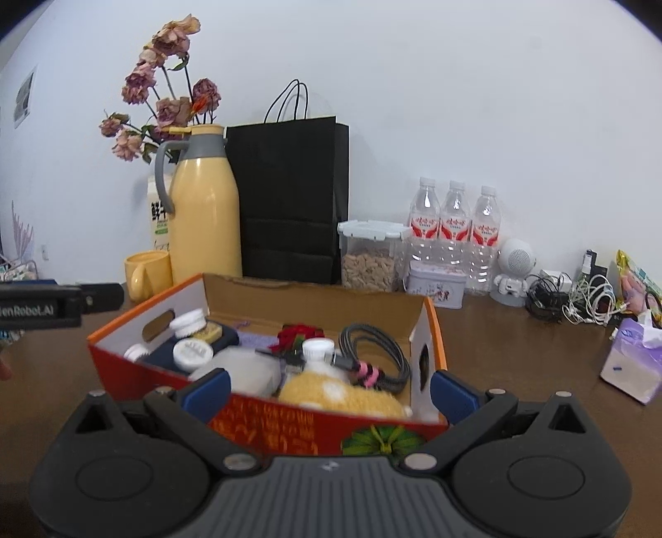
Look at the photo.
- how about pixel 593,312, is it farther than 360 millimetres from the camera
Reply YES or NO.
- YES
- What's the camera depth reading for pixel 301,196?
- 551 millimetres
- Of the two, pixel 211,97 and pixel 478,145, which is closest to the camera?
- pixel 211,97
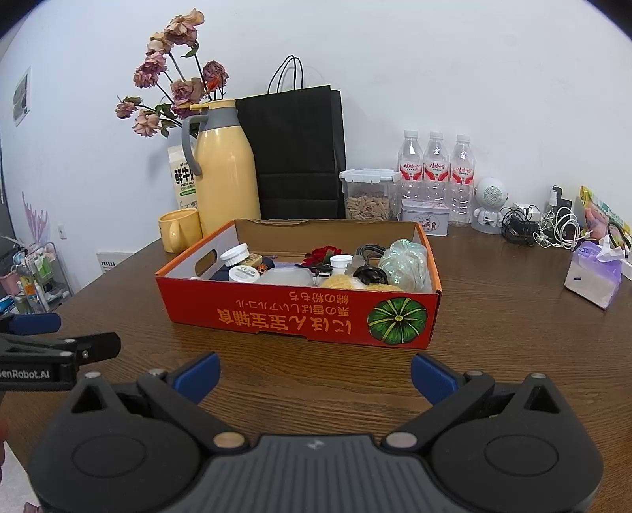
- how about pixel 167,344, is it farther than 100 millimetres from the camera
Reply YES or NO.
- YES
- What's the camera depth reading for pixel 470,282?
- 414 millimetres
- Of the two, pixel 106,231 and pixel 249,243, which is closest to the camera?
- pixel 249,243
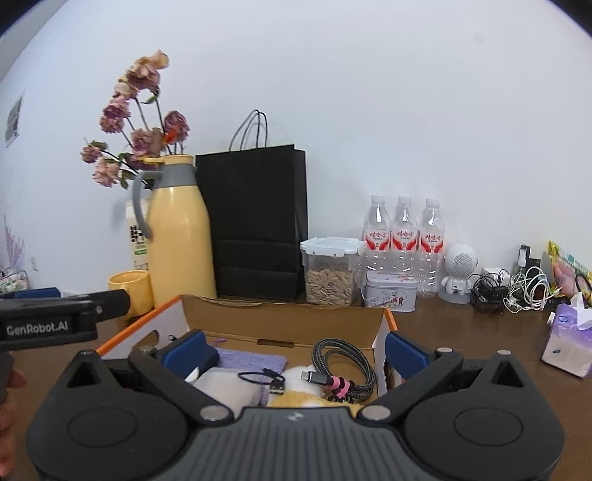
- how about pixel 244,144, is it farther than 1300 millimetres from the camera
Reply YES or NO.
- NO
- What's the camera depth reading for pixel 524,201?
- 503 millimetres
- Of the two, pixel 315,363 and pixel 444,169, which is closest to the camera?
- pixel 315,363
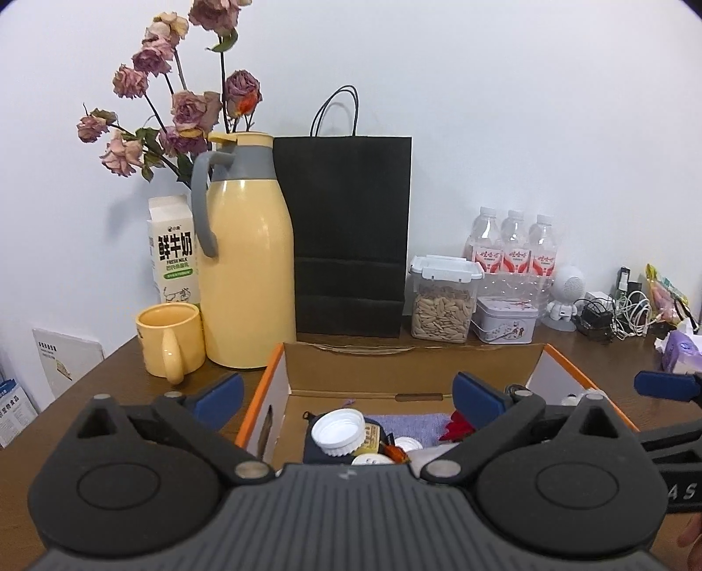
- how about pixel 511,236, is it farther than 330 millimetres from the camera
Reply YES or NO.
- YES
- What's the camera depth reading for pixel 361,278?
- 527 millimetres
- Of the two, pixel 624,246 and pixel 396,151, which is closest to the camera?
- pixel 396,151
